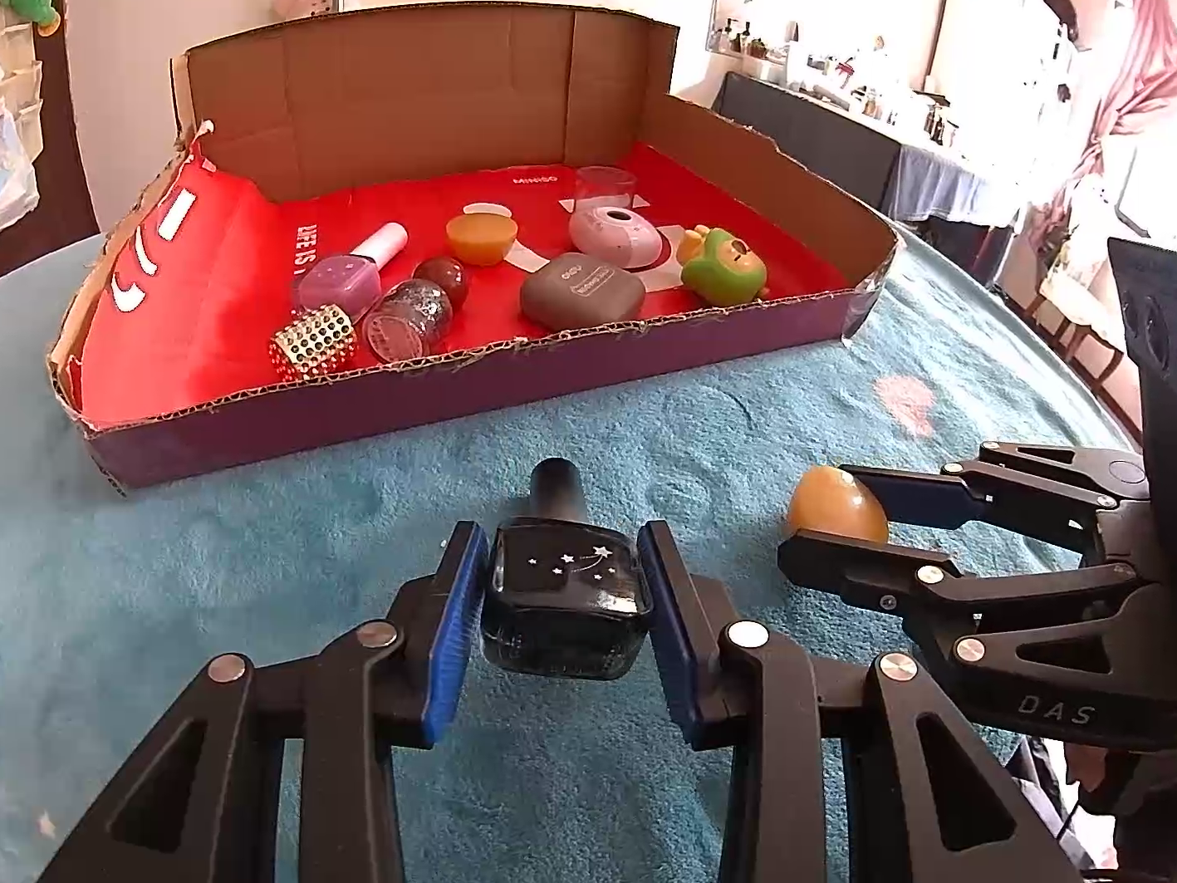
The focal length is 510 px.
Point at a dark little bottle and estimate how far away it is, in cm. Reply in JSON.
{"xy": [565, 600], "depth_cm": 9.2}
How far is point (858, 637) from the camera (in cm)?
13.1
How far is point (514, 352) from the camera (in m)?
0.155
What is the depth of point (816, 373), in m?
0.228
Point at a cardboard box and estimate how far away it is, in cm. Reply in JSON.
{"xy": [316, 105], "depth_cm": 28.0}
